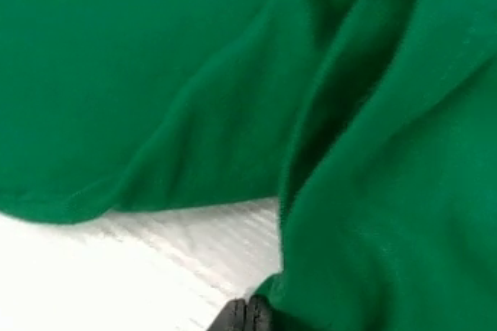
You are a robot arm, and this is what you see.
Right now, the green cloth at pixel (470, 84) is seventy-seven millimetres from the gripper tips.
